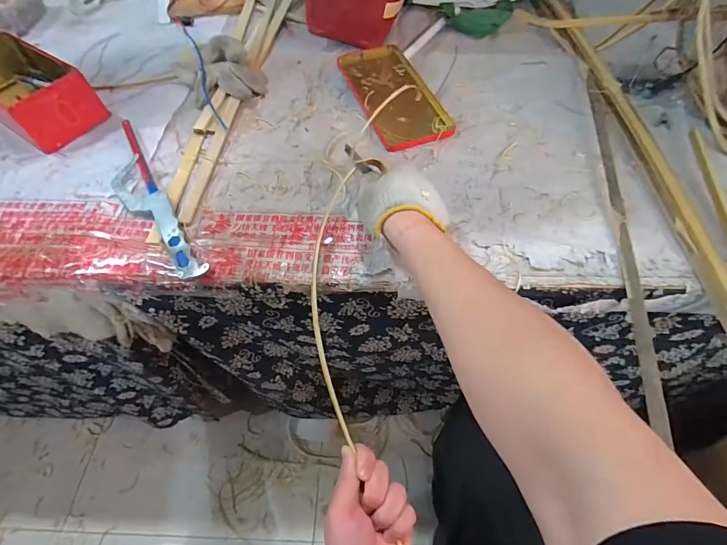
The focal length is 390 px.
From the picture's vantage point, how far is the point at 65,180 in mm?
529

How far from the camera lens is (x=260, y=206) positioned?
0.51 metres

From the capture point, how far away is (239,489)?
958 millimetres

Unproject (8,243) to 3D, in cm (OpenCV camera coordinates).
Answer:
(-42.3, -3.5, 46.8)

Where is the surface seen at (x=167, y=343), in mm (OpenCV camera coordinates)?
(-279, 101, 558)

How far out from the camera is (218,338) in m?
0.58

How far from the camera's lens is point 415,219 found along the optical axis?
353mm

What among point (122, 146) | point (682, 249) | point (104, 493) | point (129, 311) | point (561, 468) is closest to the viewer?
point (561, 468)

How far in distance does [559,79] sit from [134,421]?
4.083ft

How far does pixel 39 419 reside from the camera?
1043 mm

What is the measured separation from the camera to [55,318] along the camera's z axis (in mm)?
525

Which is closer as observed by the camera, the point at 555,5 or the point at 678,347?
the point at 678,347

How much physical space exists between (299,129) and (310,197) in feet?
0.49

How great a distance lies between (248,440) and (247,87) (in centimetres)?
83.8

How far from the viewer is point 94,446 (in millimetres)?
1024

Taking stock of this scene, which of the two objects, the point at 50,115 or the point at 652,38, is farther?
the point at 652,38

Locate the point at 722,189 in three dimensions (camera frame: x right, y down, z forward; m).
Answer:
(0.451, -0.105, 0.494)

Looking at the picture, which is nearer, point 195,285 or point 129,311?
point 195,285

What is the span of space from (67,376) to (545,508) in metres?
0.81

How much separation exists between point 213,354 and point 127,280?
0.638 ft

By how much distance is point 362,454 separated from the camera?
0.38 meters

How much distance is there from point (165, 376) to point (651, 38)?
1.11m

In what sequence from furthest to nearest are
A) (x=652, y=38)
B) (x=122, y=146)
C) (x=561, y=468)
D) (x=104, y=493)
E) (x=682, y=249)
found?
(x=104, y=493) > (x=652, y=38) > (x=122, y=146) > (x=682, y=249) > (x=561, y=468)
